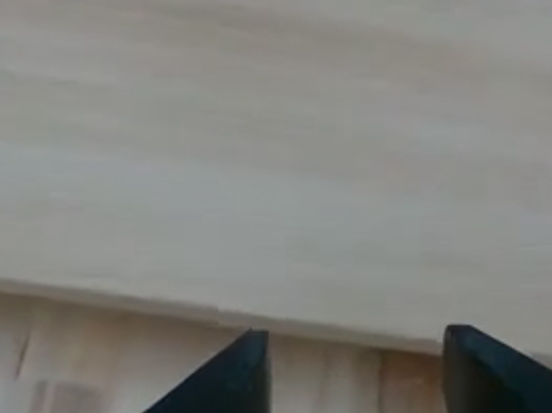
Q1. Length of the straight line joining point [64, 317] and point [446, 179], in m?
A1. 0.159 m.

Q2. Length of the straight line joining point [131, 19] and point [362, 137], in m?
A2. 0.115 m.

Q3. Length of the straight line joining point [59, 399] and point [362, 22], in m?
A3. 0.202 m.

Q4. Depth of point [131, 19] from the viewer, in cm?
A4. 30.1 cm.

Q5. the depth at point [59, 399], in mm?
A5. 253 mm.

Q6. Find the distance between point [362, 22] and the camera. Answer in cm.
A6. 30.6 cm.

